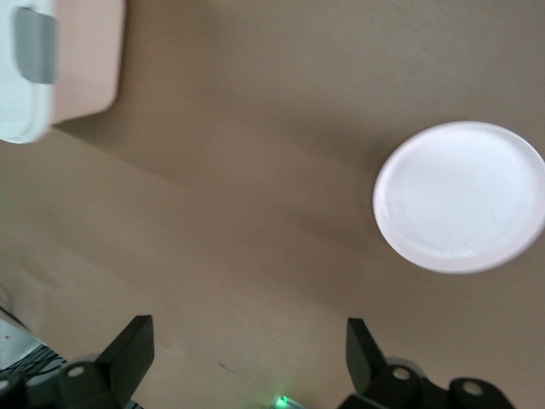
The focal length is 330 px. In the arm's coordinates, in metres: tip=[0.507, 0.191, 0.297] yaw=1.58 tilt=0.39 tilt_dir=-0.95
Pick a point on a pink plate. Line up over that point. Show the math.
Pink plate: pixel (460, 196)
Where the gripper would land: (336, 178)
Error right in the image ≈ 0.150 m
Error up in the image ≈ -0.011 m
Image right, in the arm's axes = (cos(yaw), sin(yaw)) = (cos(1.58), sin(1.58)) = (-0.009, 1.000)
Image up, in the arm's axes = (-sin(yaw), cos(yaw)) = (-1.000, -0.009)
Move = error right × image right + error up × image up = 0.150 × (-0.009, 1.000) + (-0.011) × (-1.000, -0.009) = (0.010, 0.150) m
New position = tip + move = (0.507, 0.191) + (0.010, 0.150) = (0.517, 0.341) m
Distance to move = √(0.010² + 0.150²) = 0.150 m
Lined up before moving (within 0.02 m)? 0.150 ≥ 0.02, so no
